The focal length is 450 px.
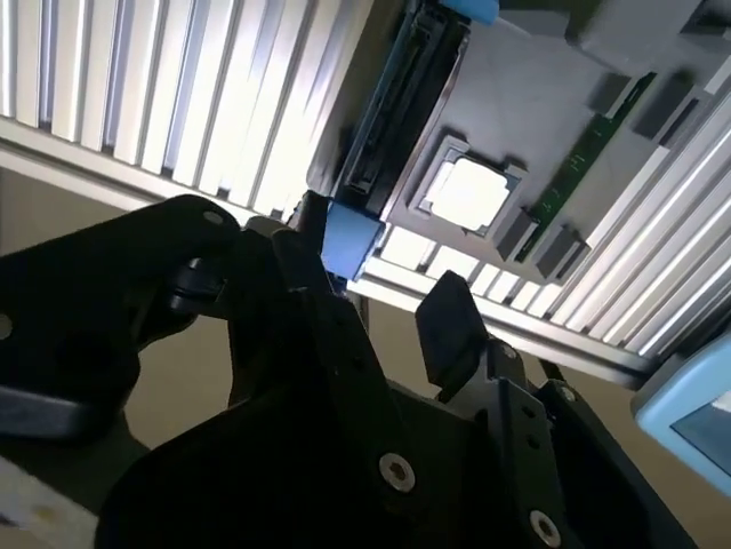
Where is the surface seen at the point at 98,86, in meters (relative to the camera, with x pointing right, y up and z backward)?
(-0.173, 0.122, -0.294)

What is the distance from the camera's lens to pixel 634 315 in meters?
0.376

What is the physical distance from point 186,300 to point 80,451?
0.041 m

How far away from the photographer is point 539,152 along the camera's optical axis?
296 mm

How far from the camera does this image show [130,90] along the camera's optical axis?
29.4 centimetres

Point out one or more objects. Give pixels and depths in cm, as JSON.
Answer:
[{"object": "disk", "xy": [394, 114], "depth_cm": 14.6}]

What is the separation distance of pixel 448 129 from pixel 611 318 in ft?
0.725

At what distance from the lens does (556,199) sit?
0.301 metres

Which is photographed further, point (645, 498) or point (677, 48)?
point (677, 48)

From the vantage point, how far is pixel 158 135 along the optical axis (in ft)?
1.018

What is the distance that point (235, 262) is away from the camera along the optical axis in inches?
4.07

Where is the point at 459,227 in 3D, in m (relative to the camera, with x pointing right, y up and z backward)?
(0.070, 0.033, -0.328)

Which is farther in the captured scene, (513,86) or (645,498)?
(513,86)

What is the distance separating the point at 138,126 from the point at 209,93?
2.22 inches

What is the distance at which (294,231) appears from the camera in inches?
4.68

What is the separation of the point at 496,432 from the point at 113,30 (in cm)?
31.6

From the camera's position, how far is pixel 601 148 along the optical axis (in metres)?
0.274

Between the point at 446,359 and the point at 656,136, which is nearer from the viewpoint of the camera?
the point at 446,359
